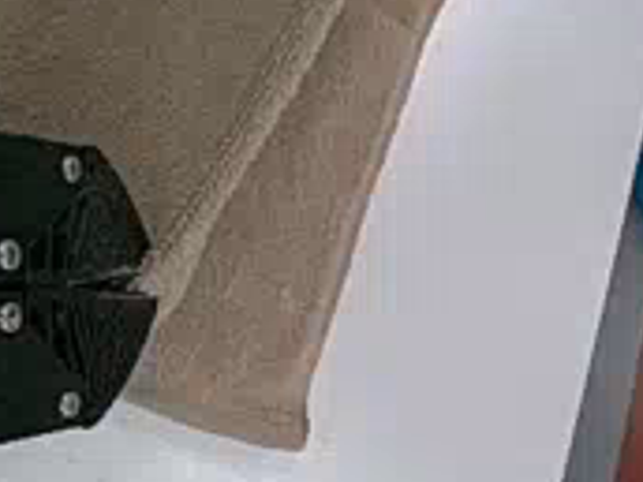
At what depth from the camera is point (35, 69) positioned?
0.26m

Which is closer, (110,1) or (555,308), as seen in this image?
(110,1)

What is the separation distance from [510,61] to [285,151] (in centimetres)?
16.2

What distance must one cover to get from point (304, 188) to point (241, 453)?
0.11 m

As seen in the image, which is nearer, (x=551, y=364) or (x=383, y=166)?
(x=383, y=166)

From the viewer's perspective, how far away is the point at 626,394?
2.03m

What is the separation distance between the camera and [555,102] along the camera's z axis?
0.45m

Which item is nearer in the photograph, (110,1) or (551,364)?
(110,1)

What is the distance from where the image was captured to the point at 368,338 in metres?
0.36

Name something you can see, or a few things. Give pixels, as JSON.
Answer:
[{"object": "towel", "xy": [237, 76]}]

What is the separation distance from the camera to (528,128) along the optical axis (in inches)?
17.08

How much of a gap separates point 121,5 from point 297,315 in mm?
131

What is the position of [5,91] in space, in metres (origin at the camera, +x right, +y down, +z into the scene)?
(-0.093, -0.044, 0.257)

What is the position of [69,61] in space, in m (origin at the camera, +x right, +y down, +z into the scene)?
(-0.075, -0.054, 0.261)

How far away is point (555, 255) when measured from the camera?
0.45 m

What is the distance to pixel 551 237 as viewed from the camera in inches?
17.52

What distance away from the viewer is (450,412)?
39.3cm

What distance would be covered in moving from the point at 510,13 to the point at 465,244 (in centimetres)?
12.9
